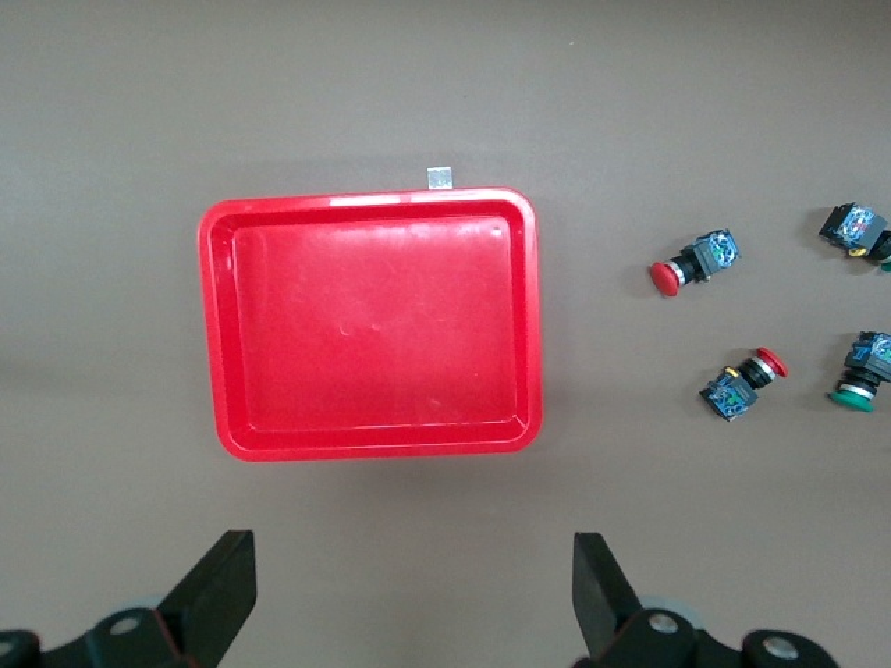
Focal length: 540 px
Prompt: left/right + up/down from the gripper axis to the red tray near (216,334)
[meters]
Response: 0.226 m to the left and 0.034 m up

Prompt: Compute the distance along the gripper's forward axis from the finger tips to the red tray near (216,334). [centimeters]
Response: 38.2 cm

